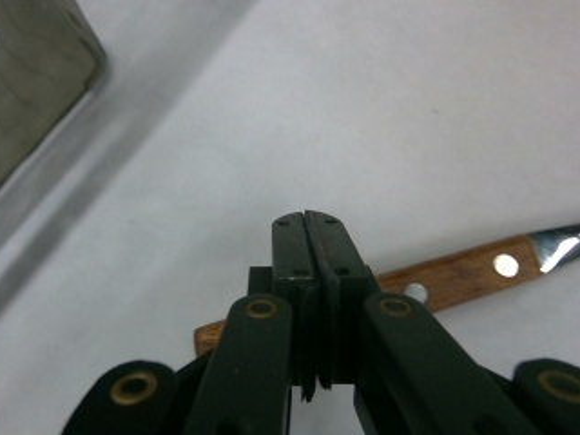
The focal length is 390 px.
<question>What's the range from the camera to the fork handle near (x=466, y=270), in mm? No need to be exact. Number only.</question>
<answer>113</answer>
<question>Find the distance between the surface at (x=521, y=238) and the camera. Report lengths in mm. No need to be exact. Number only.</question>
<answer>121</answer>
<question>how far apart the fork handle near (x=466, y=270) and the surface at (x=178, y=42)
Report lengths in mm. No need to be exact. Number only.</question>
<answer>116</answer>
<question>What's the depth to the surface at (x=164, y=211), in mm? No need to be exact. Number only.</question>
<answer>119</answer>
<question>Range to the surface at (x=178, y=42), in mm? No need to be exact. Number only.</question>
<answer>130</answer>
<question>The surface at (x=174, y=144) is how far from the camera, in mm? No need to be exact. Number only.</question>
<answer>123</answer>
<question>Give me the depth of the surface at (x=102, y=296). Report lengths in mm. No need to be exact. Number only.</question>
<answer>112</answer>
